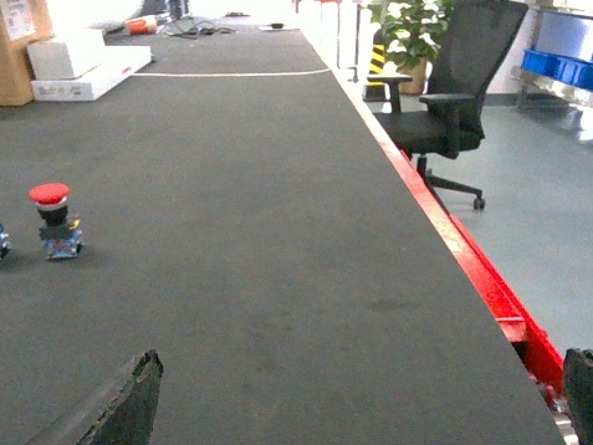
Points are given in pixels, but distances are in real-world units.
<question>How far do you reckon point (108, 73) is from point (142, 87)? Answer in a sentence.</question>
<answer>I'd say 8.4 cm.</answer>
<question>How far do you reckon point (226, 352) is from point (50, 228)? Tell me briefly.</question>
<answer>Around 25.7 cm, point to point.</answer>
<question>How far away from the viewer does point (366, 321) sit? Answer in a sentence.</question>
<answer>It's about 45.9 cm away.</answer>
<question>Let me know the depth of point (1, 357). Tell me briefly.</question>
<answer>Close to 41.9 cm.</answer>
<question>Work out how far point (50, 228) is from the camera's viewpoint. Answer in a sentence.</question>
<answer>I'd estimate 54.2 cm.</answer>
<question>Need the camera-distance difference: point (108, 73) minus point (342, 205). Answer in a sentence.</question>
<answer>It's 59.5 cm deeper.</answer>
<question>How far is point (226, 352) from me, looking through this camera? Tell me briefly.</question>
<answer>Depth: 42.1 cm.</answer>
